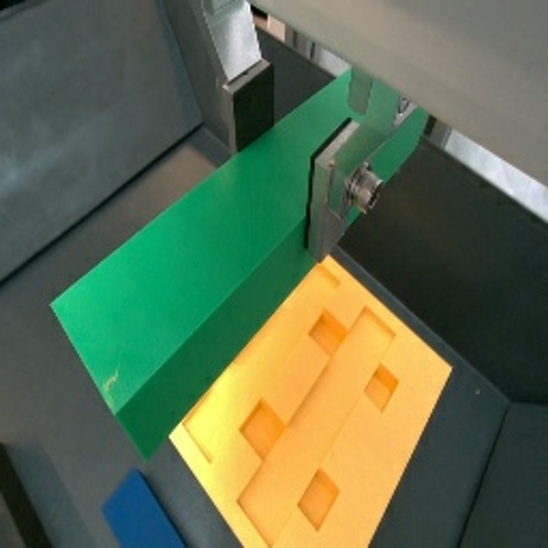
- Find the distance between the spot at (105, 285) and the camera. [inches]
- 4.0 inches.
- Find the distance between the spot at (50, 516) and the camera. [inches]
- 12.6 inches.
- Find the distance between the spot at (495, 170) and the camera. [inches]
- 15.5 inches.
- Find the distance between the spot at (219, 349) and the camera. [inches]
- 4.5 inches.
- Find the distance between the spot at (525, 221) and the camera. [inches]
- 12.0 inches.
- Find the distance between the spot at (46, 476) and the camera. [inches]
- 13.2 inches.
